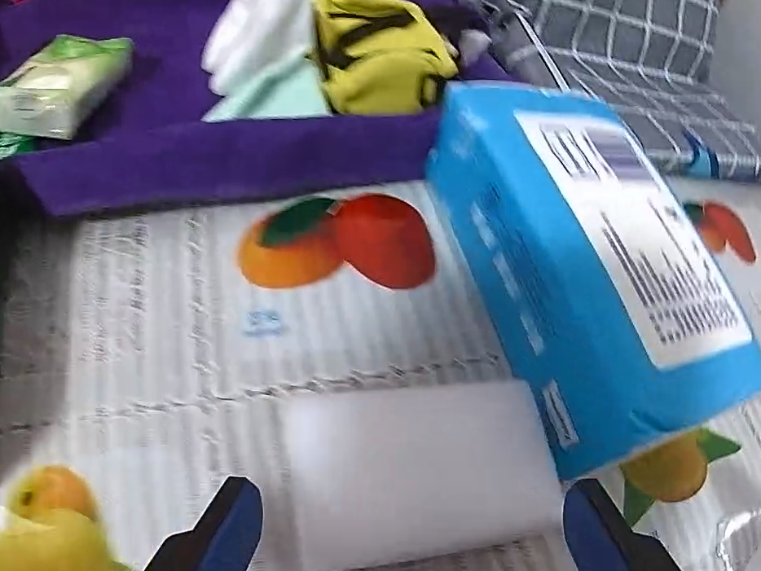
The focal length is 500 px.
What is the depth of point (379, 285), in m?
0.201
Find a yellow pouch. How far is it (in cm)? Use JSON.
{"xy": [382, 59], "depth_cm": 21.3}
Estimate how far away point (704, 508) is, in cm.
18.7
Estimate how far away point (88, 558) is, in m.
0.128
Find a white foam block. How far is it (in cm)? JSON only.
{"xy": [396, 474], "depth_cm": 14.3}
